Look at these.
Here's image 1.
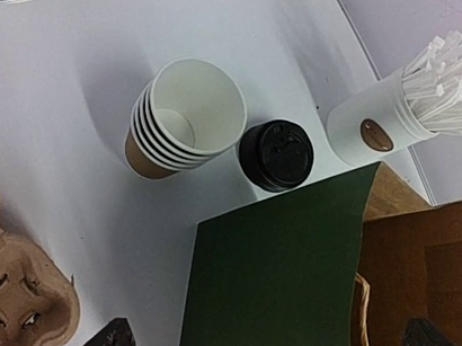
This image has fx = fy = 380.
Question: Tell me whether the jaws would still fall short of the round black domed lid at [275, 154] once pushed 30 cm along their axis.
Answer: yes

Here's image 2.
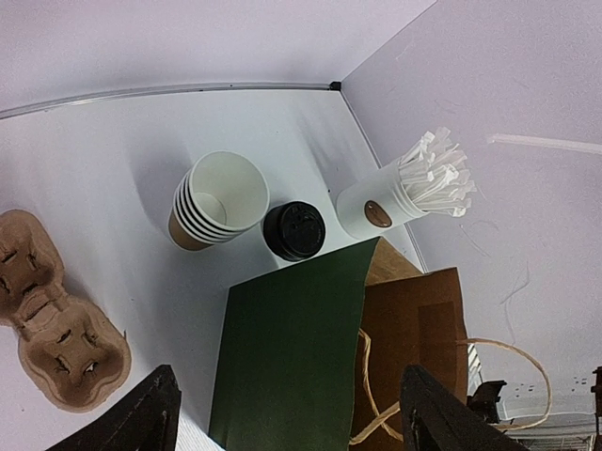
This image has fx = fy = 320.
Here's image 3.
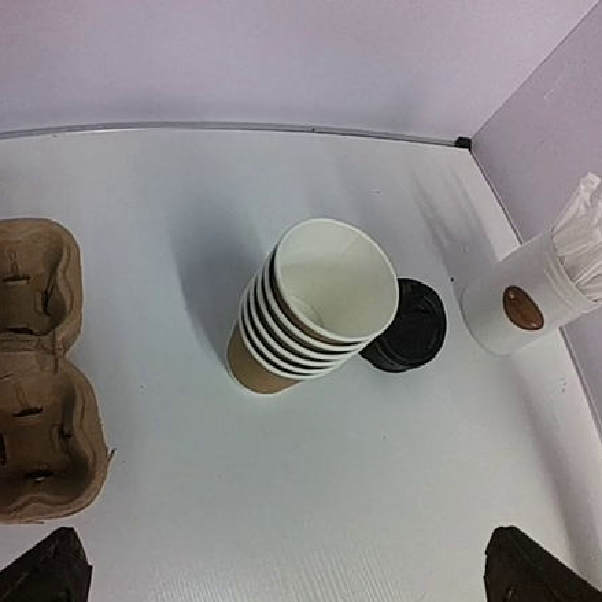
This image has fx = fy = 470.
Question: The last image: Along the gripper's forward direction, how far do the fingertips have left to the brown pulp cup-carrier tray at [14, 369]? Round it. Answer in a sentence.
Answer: Only counting the approach direction, the brown pulp cup-carrier tray at [14, 369] is forward of the fingertip plane by 16 cm.

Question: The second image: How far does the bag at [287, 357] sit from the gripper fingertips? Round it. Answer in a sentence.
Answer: Distance from the claw tips to the bag at [287, 357] is estimated at 16 cm.

